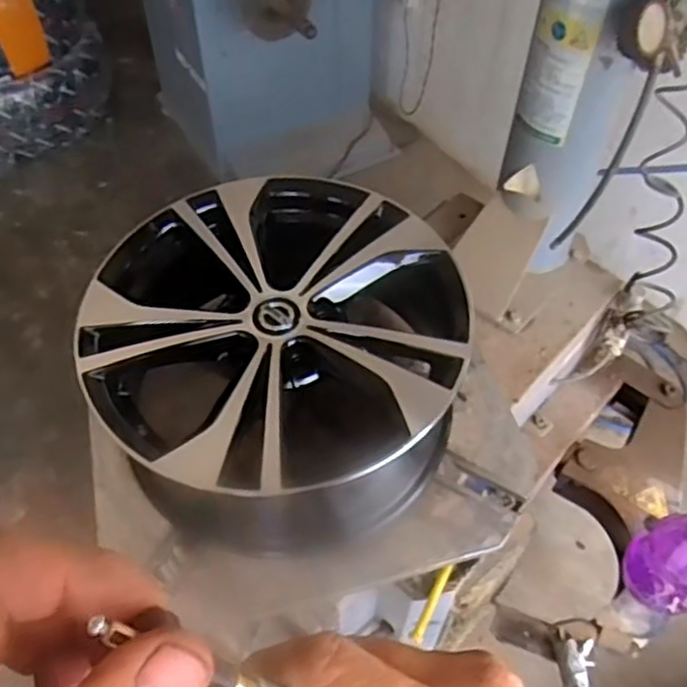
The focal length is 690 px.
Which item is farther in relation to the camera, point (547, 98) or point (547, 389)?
point (547, 389)

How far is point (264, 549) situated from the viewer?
0.844 m

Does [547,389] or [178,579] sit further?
[547,389]

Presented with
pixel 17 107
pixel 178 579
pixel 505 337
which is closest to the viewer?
pixel 178 579

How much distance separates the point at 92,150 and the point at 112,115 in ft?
0.515

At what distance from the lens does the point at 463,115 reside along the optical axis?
2.177 meters

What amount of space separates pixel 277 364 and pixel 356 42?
1574mm

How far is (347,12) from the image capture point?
192.5 cm

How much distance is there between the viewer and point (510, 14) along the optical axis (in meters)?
1.803

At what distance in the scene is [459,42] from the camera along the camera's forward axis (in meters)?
2.014

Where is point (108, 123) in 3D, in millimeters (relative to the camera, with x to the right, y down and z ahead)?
(-815, -764, 2378)

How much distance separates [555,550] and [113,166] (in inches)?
70.10

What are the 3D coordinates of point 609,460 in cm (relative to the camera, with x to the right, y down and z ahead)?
(47.0, 20.7, 121.3)

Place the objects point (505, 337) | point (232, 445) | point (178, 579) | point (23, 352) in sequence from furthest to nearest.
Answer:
point (23, 352) → point (505, 337) → point (178, 579) → point (232, 445)

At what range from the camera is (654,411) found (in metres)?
1.321

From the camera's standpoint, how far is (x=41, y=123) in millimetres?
2134

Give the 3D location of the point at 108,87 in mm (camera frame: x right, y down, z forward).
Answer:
(-802, -875, 2342)

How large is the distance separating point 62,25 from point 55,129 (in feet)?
1.013

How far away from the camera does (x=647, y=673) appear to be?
4.339ft

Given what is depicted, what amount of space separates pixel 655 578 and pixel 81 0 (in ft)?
7.241

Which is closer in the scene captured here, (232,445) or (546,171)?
(232,445)

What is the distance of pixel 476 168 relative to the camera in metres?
2.249

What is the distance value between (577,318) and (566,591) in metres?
0.626
